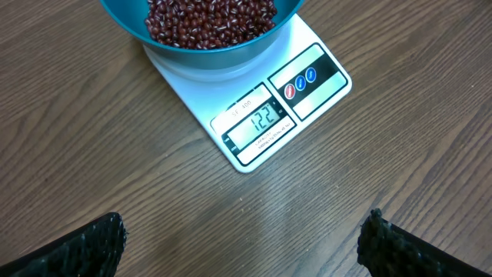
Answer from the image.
[INFO] range to the display located at x=264, y=118 from gripper tips: 162 mm.
[INFO] the blue bowl located at x=207, y=58 lateral displacement from the gripper axis: Left 28 mm.
[INFO] TCP to the scale located at x=255, y=101 along tool axis: 168 mm.
[INFO] the blue bowl located at x=207, y=58 vertical misalignment, end effector frame: Up 46 mm.
[INFO] fingertip approach distance the blue bowl located at x=207, y=58: 116 mm.
